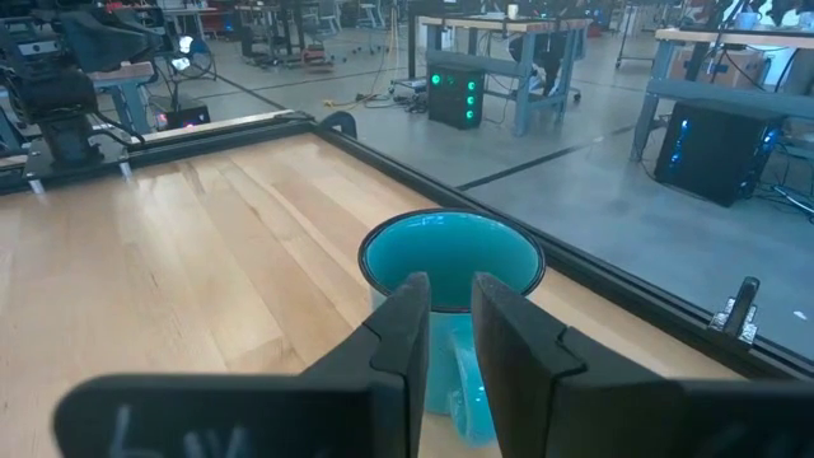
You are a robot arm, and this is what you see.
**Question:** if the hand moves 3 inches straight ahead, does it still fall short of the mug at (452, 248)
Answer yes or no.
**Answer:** yes

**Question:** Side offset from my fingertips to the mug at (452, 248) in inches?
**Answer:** Best guess: 0.9 inches right.

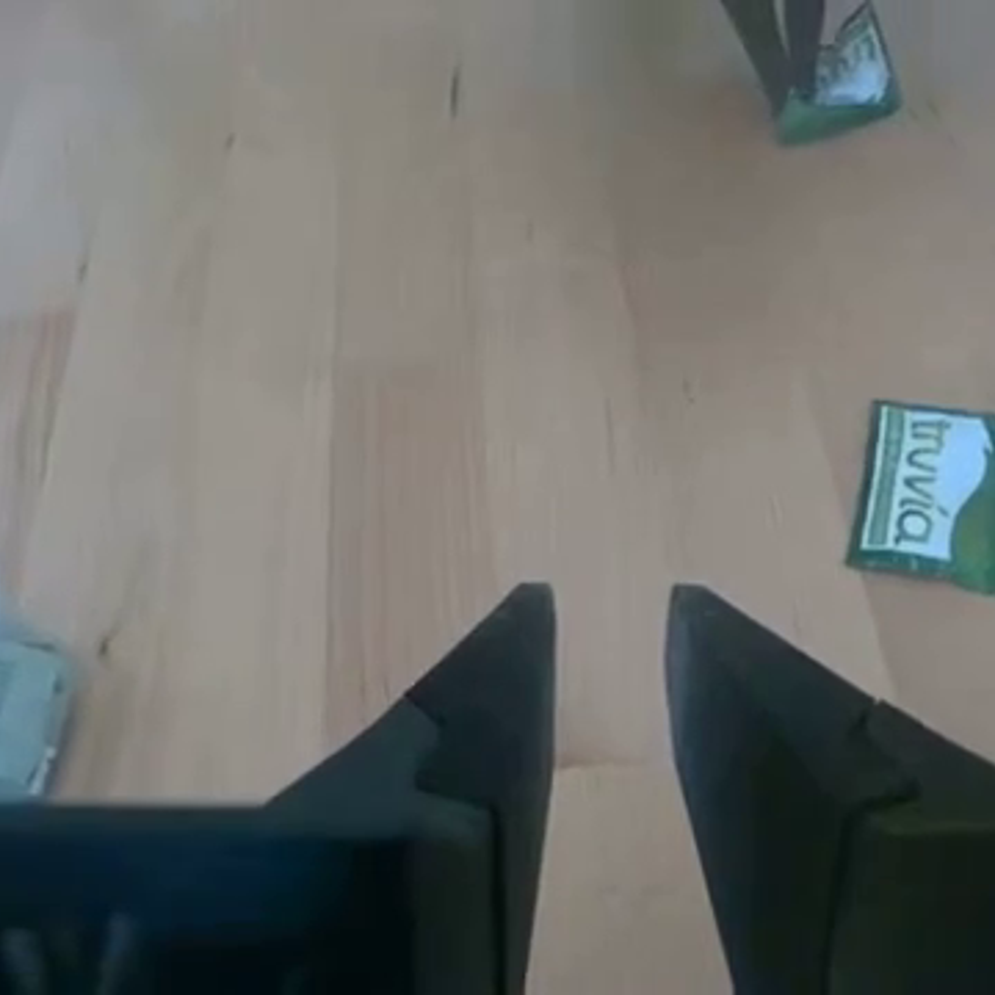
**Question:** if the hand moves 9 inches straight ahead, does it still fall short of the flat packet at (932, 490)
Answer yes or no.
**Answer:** no

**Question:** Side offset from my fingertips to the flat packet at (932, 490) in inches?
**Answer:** Best guess: 3.8 inches right.

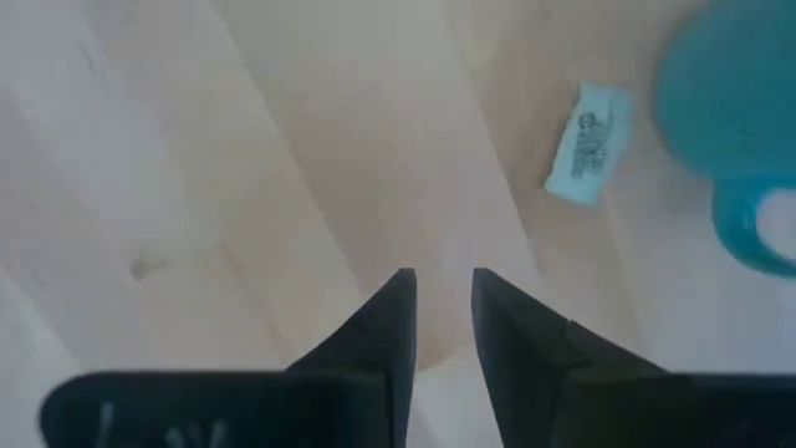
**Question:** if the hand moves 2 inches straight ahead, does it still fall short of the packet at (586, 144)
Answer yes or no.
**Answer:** yes

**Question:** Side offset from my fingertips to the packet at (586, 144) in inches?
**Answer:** Best guess: 3.4 inches right.

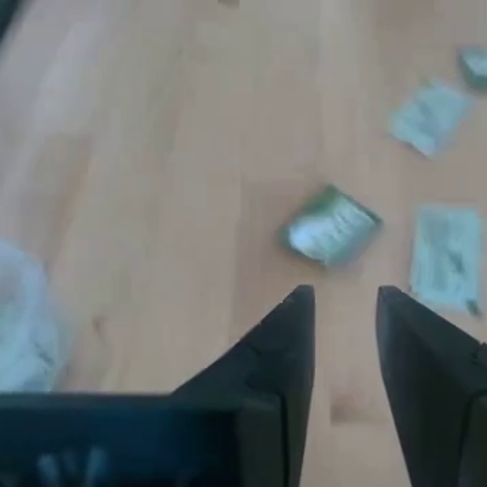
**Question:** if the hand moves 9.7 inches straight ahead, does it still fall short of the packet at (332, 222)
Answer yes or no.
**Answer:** no

